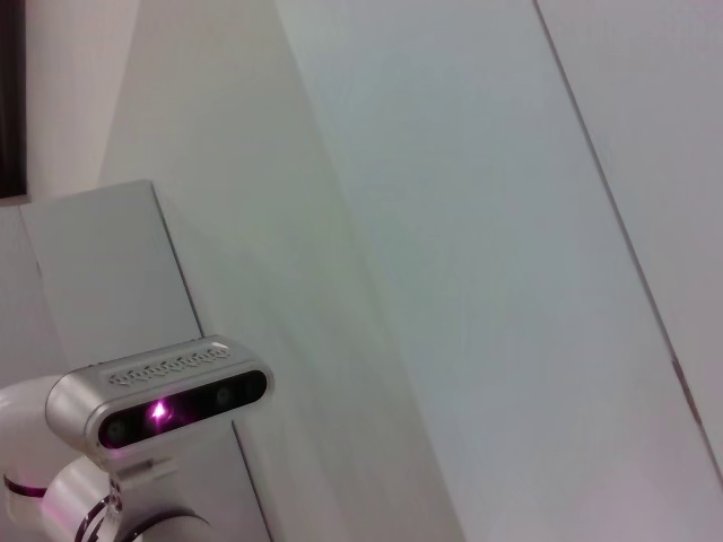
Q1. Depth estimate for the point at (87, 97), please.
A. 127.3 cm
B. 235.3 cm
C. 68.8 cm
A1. B. 235.3 cm

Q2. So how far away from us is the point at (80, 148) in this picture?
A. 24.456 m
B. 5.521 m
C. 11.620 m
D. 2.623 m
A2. D. 2.623 m

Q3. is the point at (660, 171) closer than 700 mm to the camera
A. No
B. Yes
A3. B. Yes

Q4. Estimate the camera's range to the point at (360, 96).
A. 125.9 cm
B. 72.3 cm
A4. B. 72.3 cm

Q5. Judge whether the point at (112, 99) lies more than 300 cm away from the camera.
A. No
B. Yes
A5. A. No

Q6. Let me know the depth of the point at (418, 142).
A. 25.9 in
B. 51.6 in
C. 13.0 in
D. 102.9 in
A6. A. 25.9 in

